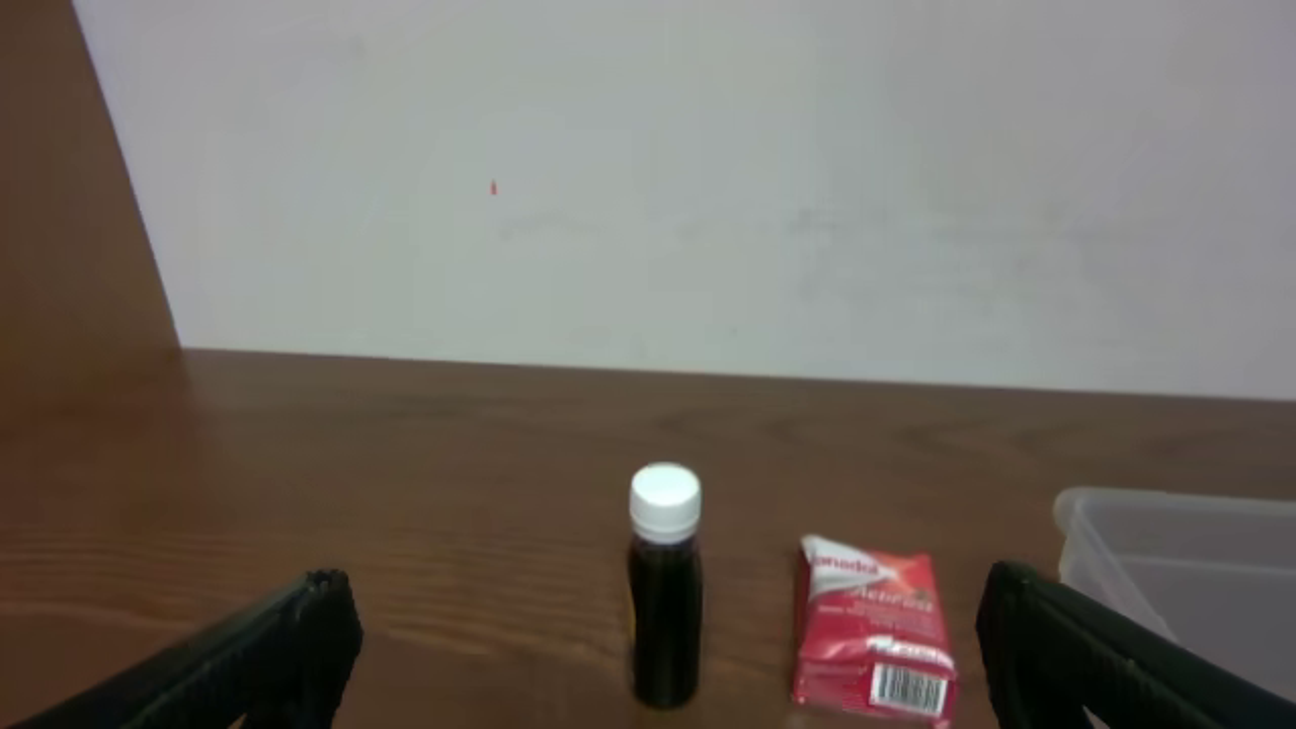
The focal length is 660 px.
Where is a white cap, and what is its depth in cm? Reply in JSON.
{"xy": [663, 484], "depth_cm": 27.2}
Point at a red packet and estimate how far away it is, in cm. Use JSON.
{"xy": [875, 661], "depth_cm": 29.4}
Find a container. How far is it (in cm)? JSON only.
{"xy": [1177, 557], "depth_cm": 29.3}
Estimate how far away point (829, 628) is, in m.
0.302
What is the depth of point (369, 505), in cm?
44.4
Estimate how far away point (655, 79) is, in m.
0.538
